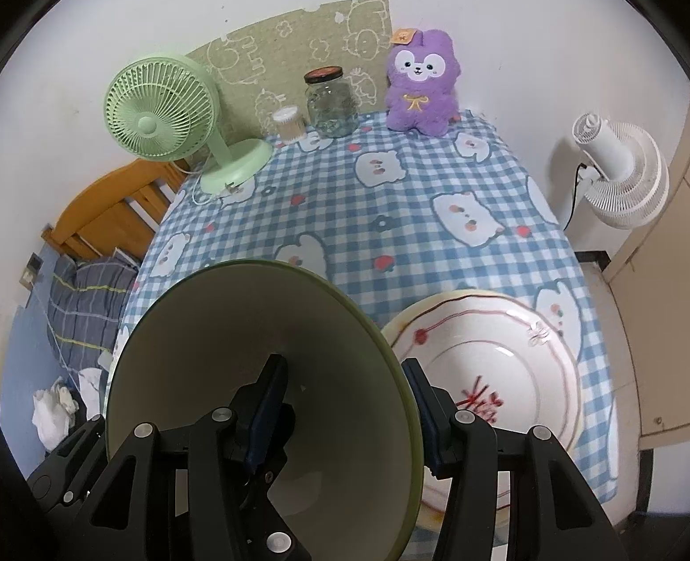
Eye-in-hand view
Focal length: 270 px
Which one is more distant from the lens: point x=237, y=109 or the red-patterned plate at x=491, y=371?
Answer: Point x=237, y=109 is more distant.
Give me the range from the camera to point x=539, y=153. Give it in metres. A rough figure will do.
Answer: 0.55 metres or so.
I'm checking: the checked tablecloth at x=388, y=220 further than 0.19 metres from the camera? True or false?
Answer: true
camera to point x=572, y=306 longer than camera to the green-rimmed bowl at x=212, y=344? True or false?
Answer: true
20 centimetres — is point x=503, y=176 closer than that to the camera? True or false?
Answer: false
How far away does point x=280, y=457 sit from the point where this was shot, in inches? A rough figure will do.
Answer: 4 inches.
